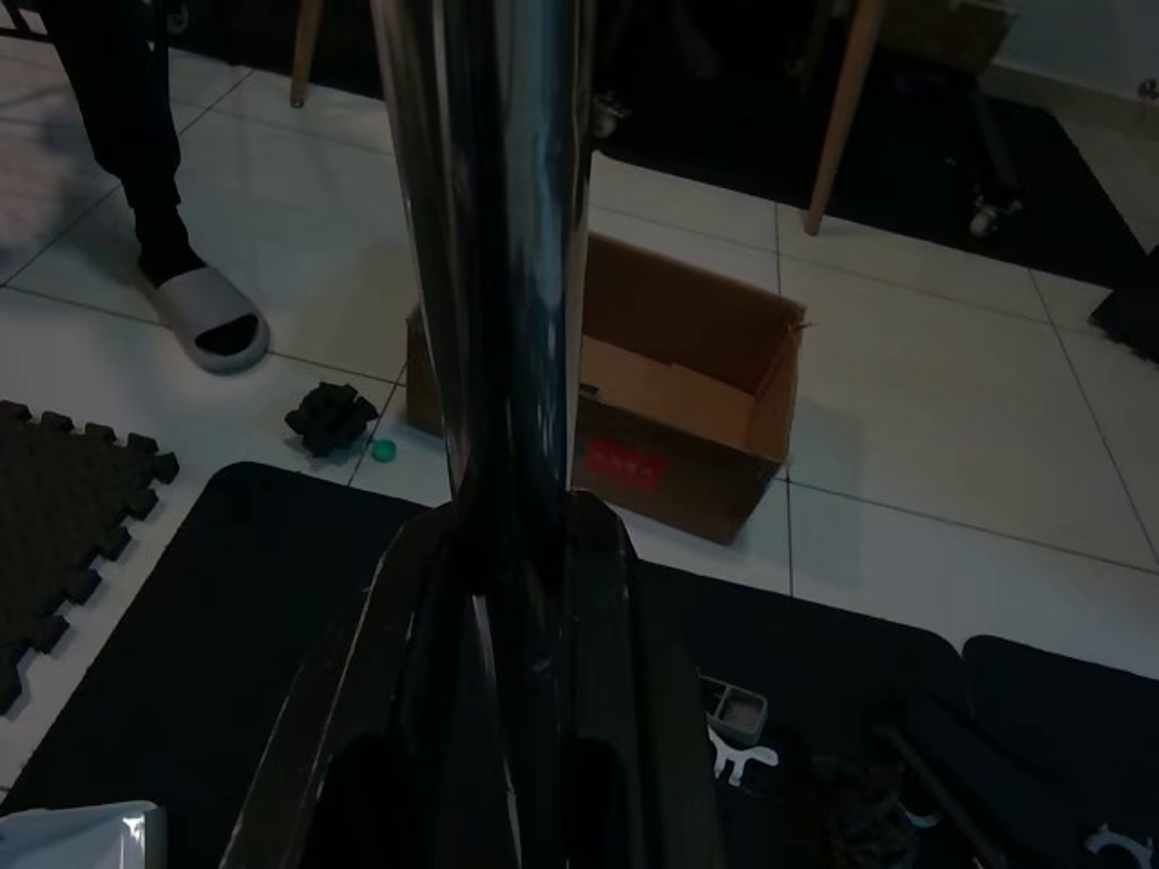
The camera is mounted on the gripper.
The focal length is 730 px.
Operator: I'd like to know the width of the white slipper. (in inches) Answer in JSON.
Robot: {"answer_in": 4}
Operator: Which is further into the scene, the white slipper or the shiny metal pole? Answer in JSON.
Robot: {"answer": "white slipper"}
Operator: What does the white slipper measure lengthwise in inches? Answer in JSON.
Robot: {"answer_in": 5}
